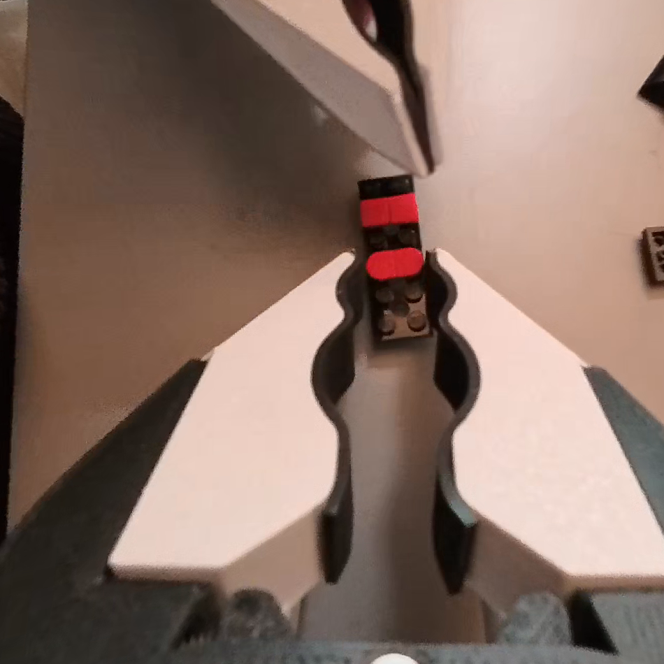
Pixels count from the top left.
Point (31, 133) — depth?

18.2 cm

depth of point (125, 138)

17.9 cm

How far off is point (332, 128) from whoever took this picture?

17.2 cm

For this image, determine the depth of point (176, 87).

18.0 cm

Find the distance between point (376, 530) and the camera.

14.7 cm

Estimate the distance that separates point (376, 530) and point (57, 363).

9.8 cm

